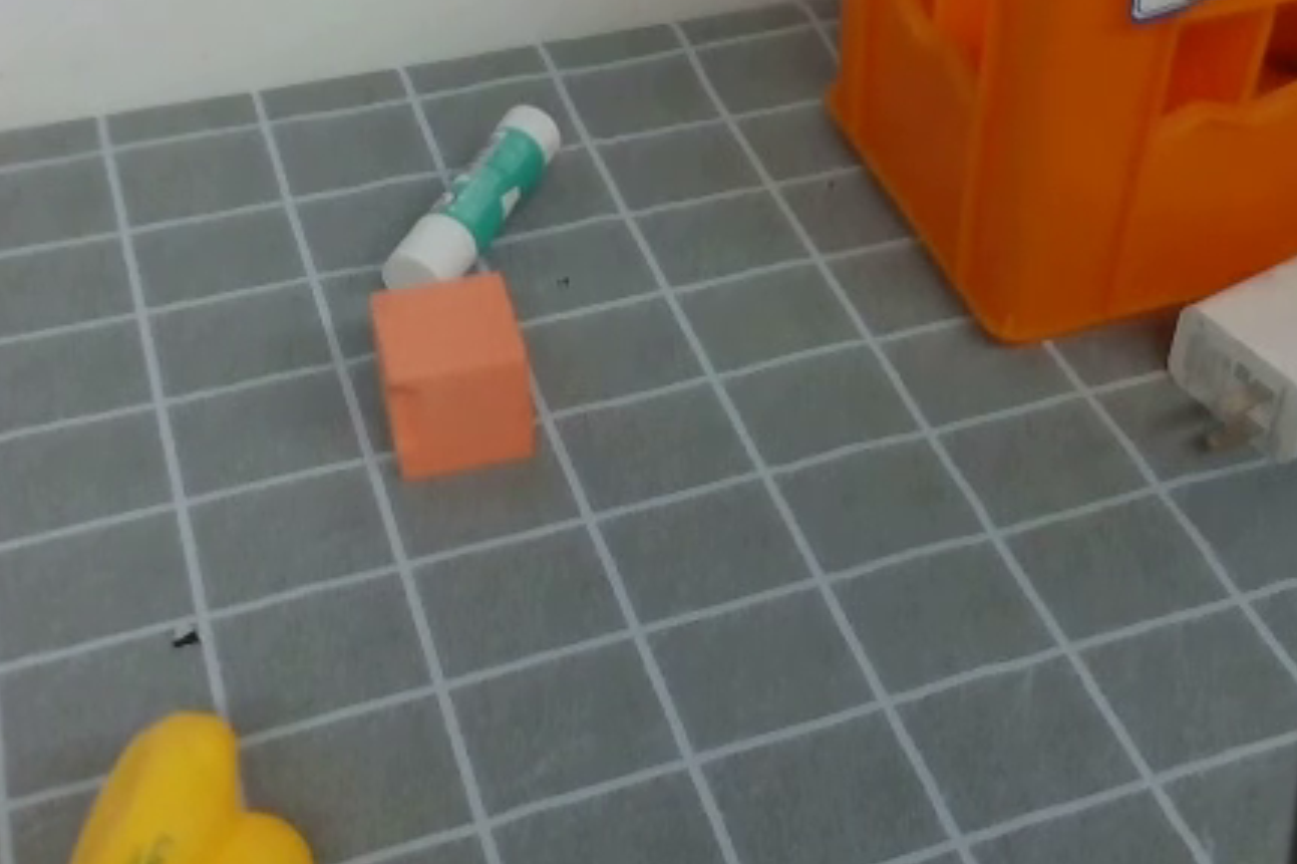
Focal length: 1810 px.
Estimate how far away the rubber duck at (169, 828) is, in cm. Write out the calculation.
Physical size ≈ 4.6 cm
Endpoints: (88, 813), (310, 855)
Apparent size = √((310 - 88)² + (855 - 813)²) = 226 px
Distance from the camera = focal length × physical size / apparent size = 1810 × 4.6 / 226 = 36.8 cm
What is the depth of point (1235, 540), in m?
0.484
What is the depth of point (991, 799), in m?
0.419
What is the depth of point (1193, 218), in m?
0.534
